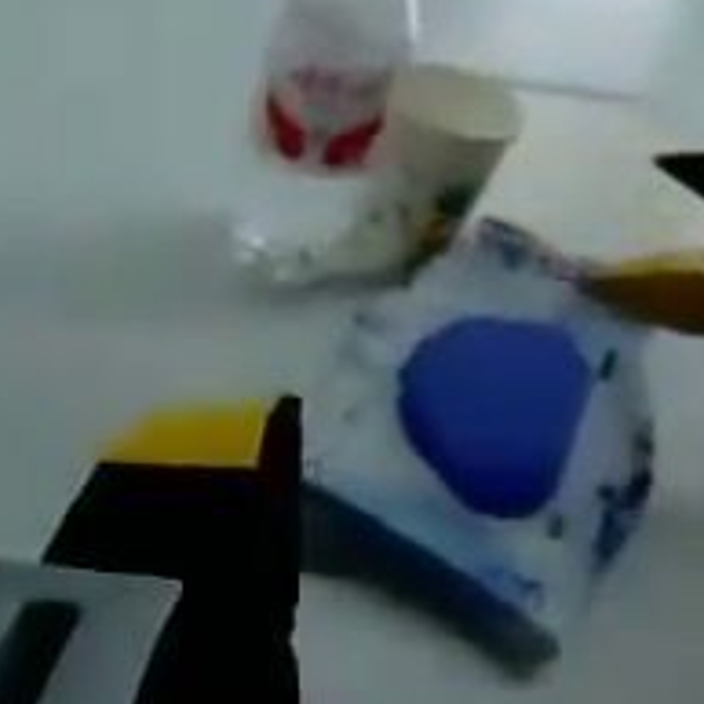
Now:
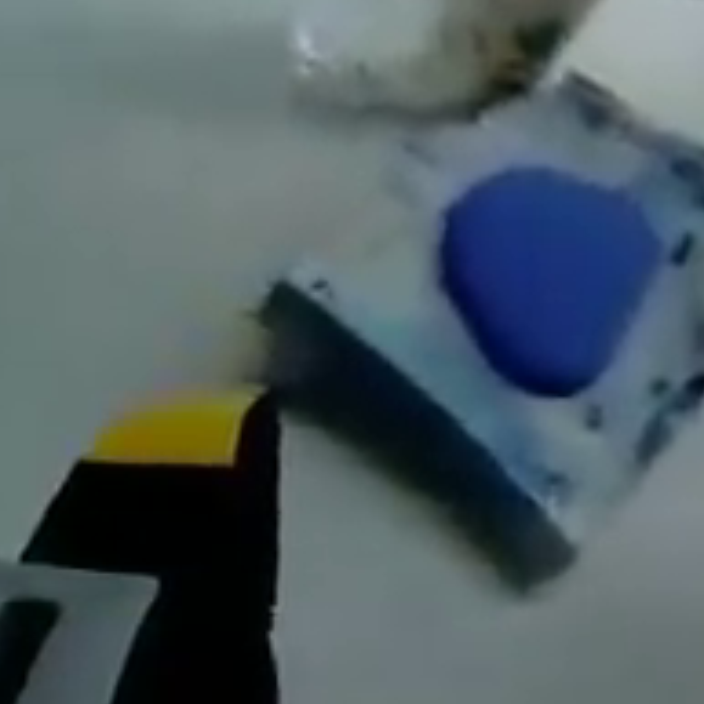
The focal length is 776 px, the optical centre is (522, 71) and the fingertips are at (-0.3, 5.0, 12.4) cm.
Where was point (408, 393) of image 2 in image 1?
[393, 539]
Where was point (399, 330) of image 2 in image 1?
[378, 487]
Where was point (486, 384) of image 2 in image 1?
[459, 517]
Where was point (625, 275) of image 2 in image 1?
[563, 398]
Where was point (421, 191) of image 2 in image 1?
[375, 358]
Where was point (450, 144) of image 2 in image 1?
[391, 310]
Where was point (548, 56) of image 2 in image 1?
[465, 212]
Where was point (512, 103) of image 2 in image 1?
[438, 260]
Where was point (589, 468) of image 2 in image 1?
[557, 572]
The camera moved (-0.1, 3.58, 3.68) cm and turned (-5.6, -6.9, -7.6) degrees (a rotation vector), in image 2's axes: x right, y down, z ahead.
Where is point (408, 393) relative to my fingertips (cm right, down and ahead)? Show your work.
In image 1: (393, 539)
Lens distortion: too large to triangulate
Depth ≈ 17.5 cm
Right of the camera ≈ -2.8 cm
Down from the camera ≈ 7.8 cm
Offset = (right, down, depth) - fingertips = (-2.8, 7.8, 17.5) - (-0.3, 5.0, 12.4) = (-2.5, 2.8, 5.1) cm
Between the fingers? no
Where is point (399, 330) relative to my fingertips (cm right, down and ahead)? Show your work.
In image 1: (378, 487)
Lens distortion: too large to triangulate
Depth ≈ 20.2 cm
Right of the camera ≈ -3.4 cm
Down from the camera ≈ 7.1 cm
Offset = (right, down, depth) - fingertips = (-3.4, 7.1, 20.2) - (-0.3, 5.0, 12.4) = (-3.1, 2.1, 7.8) cm
Between the fingers? no
